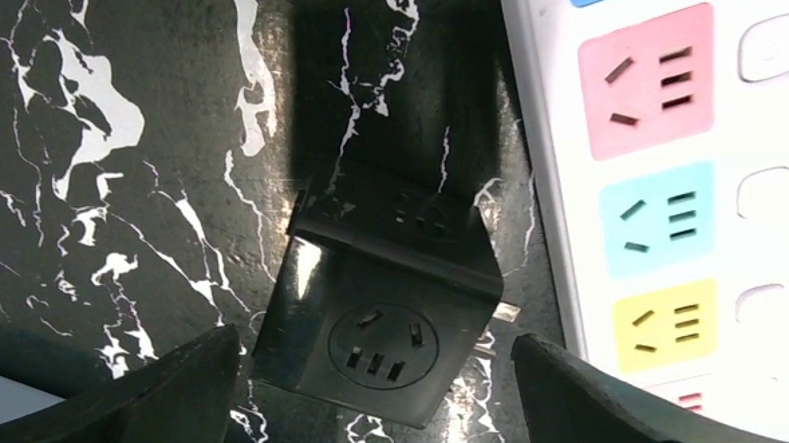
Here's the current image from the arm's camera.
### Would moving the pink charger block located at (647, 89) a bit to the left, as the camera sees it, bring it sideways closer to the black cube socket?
Yes.

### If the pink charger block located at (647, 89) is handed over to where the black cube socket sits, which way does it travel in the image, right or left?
Left.

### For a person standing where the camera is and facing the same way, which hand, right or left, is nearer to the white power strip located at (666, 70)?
Right.

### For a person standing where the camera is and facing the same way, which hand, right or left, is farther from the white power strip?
Left.

